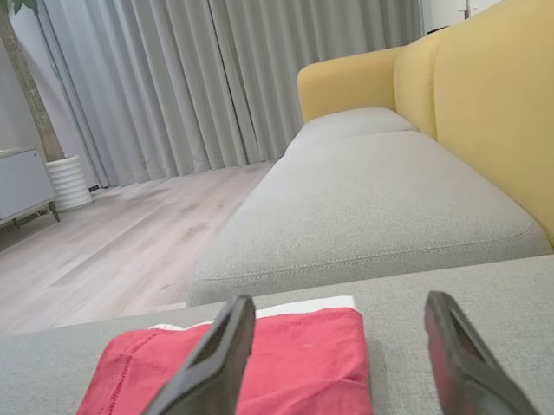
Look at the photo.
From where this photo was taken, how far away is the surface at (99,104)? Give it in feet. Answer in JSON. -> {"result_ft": 12.9}
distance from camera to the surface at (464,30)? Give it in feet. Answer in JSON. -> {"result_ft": 3.8}
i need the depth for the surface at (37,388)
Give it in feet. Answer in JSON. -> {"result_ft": 1.2}
